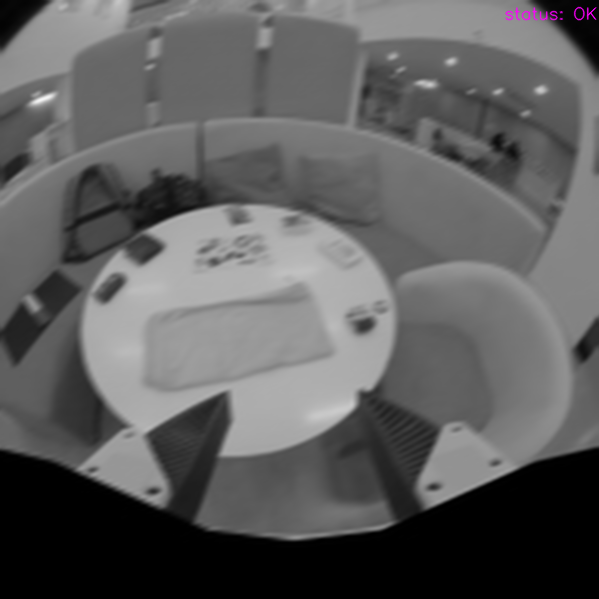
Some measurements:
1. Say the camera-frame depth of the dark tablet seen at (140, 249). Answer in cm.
69.1 cm.
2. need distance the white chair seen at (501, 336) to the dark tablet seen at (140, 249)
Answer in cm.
119.2 cm.
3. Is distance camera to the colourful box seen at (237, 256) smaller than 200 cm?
Yes.
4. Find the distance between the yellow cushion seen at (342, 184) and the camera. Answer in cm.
132.8 cm.
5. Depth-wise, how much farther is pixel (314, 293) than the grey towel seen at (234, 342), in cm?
13.1 cm.
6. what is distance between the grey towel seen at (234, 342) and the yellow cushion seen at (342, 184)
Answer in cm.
111.1 cm.
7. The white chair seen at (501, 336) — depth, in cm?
73.4 cm.
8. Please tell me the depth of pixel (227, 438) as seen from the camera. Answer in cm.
40.7 cm.
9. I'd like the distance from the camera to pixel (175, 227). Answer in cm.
81.7 cm.
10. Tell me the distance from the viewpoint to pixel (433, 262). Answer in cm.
125.6 cm.
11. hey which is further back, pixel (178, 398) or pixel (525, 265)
Pixel (525, 265).
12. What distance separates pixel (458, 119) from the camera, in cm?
515.2 cm.
